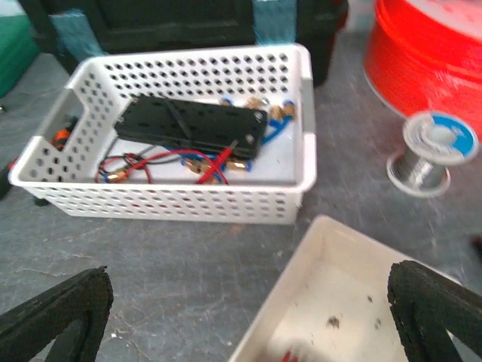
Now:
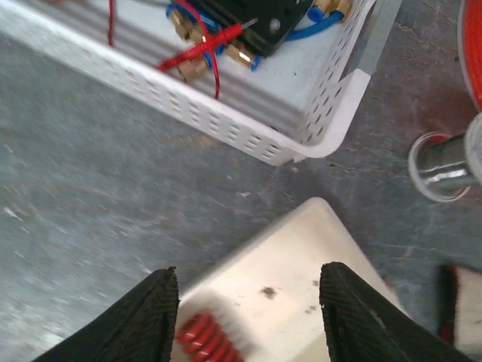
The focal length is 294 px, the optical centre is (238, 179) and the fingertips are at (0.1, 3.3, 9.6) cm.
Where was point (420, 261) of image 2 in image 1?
[449, 246]
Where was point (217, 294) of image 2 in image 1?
[292, 339]
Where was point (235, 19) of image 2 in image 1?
[224, 146]
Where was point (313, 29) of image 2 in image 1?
[277, 132]
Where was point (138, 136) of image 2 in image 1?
[188, 244]
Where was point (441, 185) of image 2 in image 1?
[428, 183]
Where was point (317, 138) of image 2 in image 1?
[301, 181]
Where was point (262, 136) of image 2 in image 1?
[266, 192]
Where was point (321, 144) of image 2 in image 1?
[305, 180]
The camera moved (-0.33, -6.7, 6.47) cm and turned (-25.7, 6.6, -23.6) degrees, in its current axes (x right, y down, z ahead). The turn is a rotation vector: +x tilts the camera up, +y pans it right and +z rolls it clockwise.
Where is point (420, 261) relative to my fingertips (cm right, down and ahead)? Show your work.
In image 1: (449, 246)
Lens distortion: small
With the camera's turn undone = (449, 246) rotated by (25.7, -6.6, 23.6) degrees = (379, 180)
Parallax in y = 180 - 261 = -81 px
Pixels from centre = 180 - 179 = 1 px
Depth = (focal length * move down - pixels from centre * move ahead) / parallax = (294 * (-6.7) - 1 * 6.47) / (-81) = (-1969.8 - 6.47) / (-81) = -1976.27 / (-81) = 24.4 cm
Right of the camera: about 15.3 cm
Down from the camera: about 6.9 cm
Offset = (right, down, depth) - fingertips = (15.3, 6.9, 24.4) - (0.1, 3.3, 9.6) = (15.2, 3.6, 14.8) cm
Between the fingers? no
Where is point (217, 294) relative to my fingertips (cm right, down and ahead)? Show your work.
In image 1: (292, 339)
Lens distortion: small
With the camera's turn undone = (292, 339) rotated by (25.7, -6.6, 23.6) degrees = (219, 197)
Parallax in y = 197 - 294 = -97 px
Pixels from centre = 197 - 179 = 18 px
Depth = (focal length * move down - pixels from centre * move ahead) / parallax = (294 * (-6.7) - 18 * 6.47) / (-97) = (-1969.8 - 116.46) / (-97) = -2086.26 / (-97) = 21.5 cm
Right of the camera = (x - centre x) * depth / focal length = (217 - 238) * 21.5 / 294 = -1.5 cm
Down from the camera = (y - centre y) * depth / focal length = (294 - 179) * 21.5 / 294 = 8.4 cm
Offset = (right, down, depth) - fingertips = (-1.5, 8.4, 21.5) - (0.1, 3.3, 9.6) = (-1.6, 5.1, 11.9) cm
Between the fingers? no
